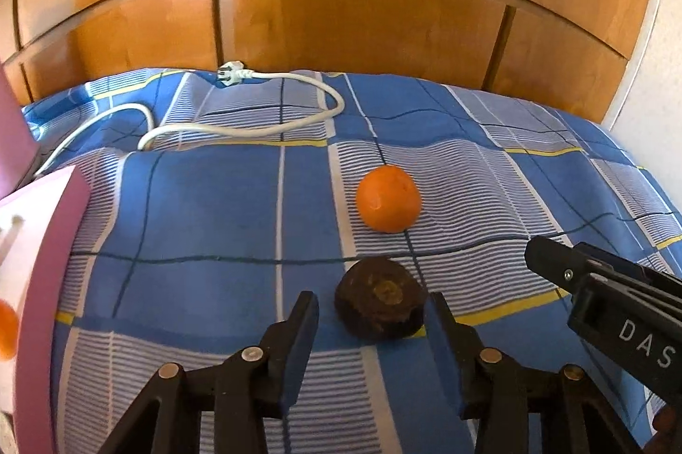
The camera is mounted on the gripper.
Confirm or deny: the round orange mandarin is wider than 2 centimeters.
yes
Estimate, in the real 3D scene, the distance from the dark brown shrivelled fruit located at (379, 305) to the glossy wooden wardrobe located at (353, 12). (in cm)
about 33.0 centimeters
